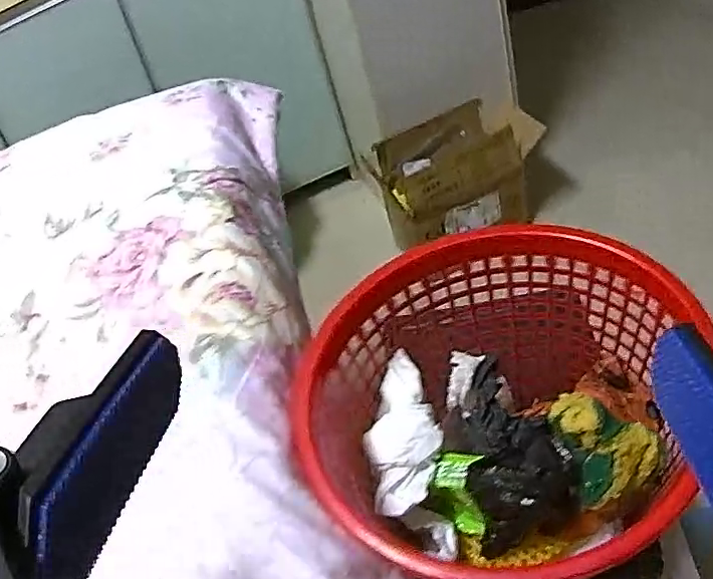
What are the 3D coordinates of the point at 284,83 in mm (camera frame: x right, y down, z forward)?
(-168, -459, 1338)

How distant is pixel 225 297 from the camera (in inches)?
13.46

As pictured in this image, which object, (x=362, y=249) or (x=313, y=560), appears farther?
(x=362, y=249)

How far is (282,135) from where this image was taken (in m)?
1.42

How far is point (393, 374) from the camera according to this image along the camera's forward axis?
1.155ft

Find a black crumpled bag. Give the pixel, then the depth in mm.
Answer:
[511, 460], 301 mm

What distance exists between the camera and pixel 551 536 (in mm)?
297

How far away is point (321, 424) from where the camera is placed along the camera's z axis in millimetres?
298

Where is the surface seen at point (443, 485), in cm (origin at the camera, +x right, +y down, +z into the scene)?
(4.3, 10.5, 31.6)

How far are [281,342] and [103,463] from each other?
0.25 metres

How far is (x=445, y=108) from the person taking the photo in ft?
3.98

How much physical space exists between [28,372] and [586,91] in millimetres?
1637

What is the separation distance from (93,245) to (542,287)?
29.9 centimetres

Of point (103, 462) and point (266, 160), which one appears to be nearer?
point (103, 462)

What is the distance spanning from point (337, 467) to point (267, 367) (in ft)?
0.20

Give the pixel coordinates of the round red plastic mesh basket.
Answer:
(503, 283)

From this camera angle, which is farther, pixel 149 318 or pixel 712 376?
pixel 149 318

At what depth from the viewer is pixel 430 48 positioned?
111.3 cm

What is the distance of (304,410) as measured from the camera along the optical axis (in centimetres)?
29.2
